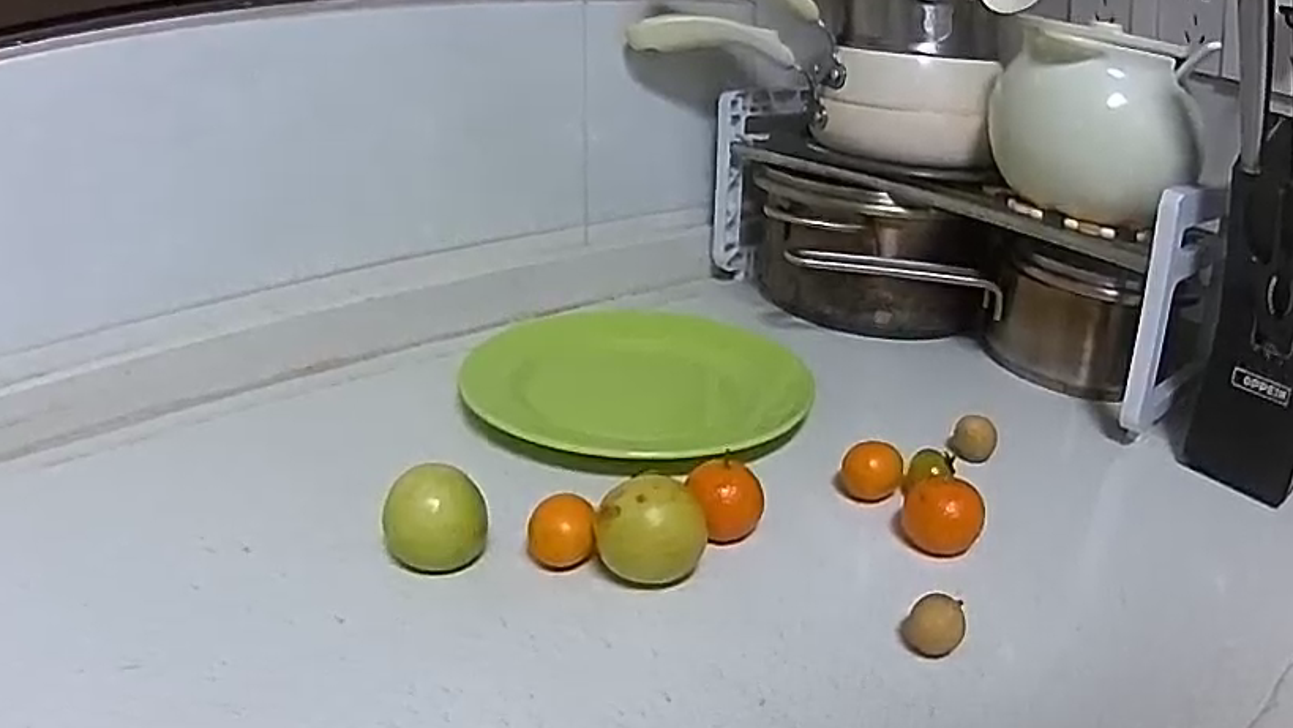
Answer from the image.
Q1. How much distance separates the camera from the green plate?
A1. 62.7 cm.

Q2. Estimate the camera's range to the big yellowish fruit at 649,528.
A2. 42.0 cm.

Q3. Measure the width of the big yellowish fruit at 649,528 from the image.
A3. 5.0 cm.

